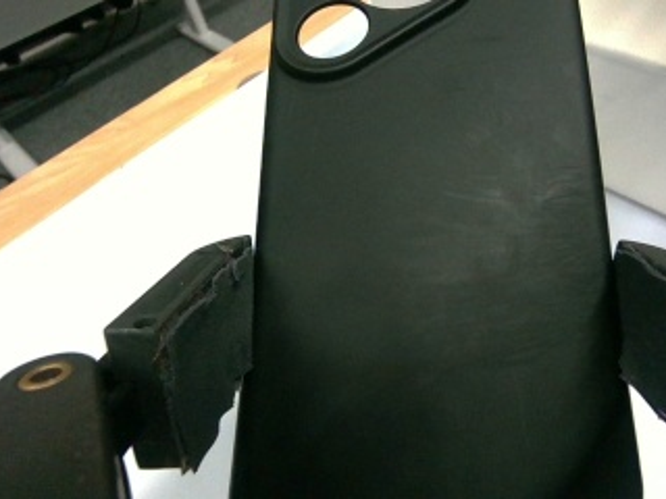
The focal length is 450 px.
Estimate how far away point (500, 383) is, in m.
0.08
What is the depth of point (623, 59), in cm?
22.2
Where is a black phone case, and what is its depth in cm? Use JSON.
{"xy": [436, 389], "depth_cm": 7.9}
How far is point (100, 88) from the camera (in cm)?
158.8
